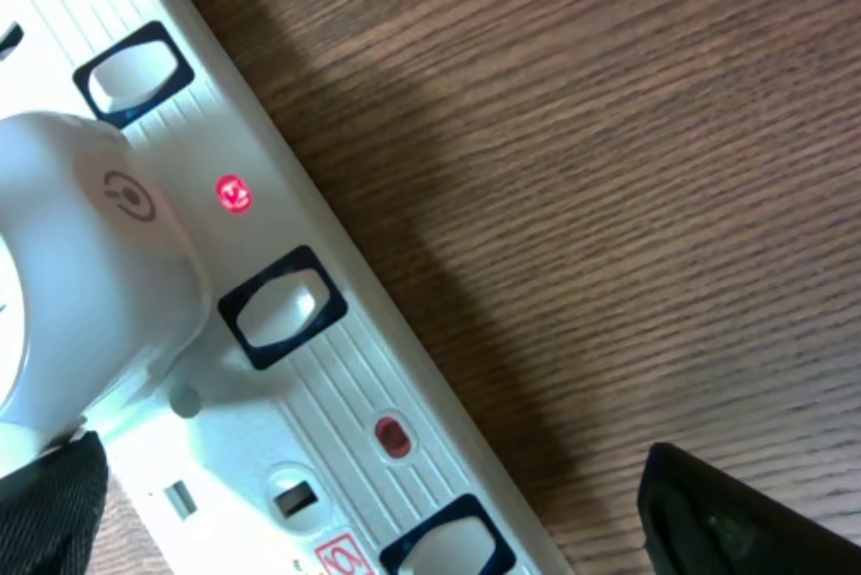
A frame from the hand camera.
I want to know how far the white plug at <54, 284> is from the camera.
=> Approximately 3.0 inches
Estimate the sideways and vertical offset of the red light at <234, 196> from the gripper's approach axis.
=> 1.0 inches to the left, 1.5 inches up
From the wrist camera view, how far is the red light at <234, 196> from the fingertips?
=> Approximately 2.2 inches
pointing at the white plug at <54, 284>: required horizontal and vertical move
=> 1.7 inches to the left, 1.4 inches up
